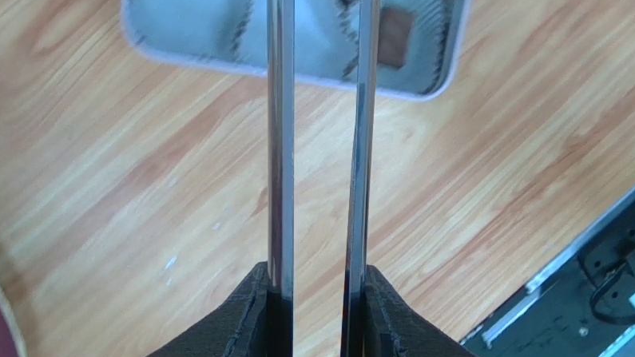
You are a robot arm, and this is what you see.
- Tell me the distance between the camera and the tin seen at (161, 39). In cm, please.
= 28.5
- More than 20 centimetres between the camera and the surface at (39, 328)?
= yes
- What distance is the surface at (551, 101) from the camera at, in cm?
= 39.3
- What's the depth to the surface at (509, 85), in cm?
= 38.1
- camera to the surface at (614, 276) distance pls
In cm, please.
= 42.9
